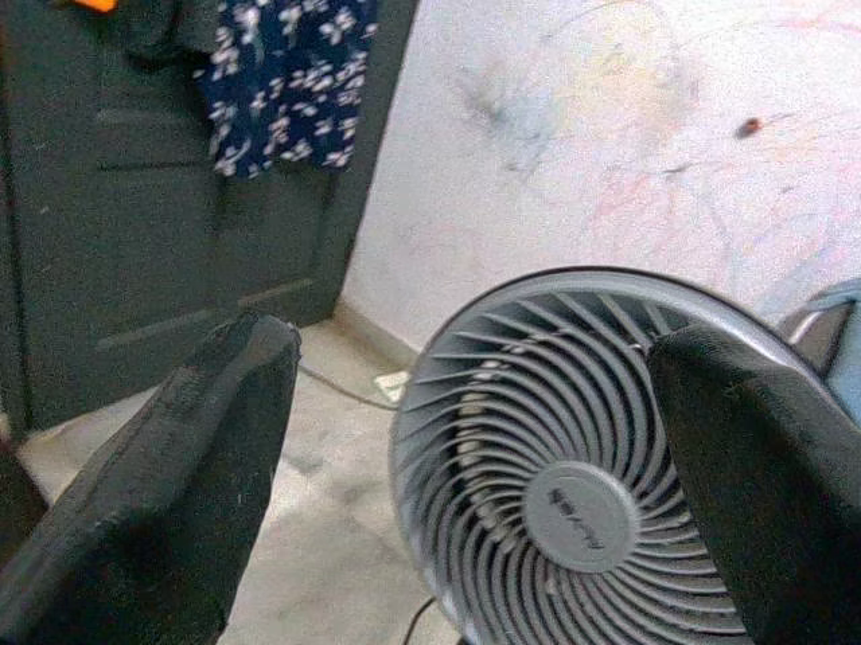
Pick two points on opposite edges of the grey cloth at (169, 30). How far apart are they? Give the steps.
Actual size ≈ 13.2 cm
Edge pixels: (119, 30), (215, 30)
Apparent size = 215 - 119 = 96 px
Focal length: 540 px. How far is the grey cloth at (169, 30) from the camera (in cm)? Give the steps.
Depth = focal length × actual size / apparent size = 540 × 13.2 / 96 = 74.2 cm
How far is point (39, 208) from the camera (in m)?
0.79
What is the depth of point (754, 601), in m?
0.07
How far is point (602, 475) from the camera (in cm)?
28.2
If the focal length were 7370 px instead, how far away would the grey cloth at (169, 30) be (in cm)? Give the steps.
Depth = focal length × actual size / apparent size = 7370 × 13.2 / 96 = 1013.4 cm
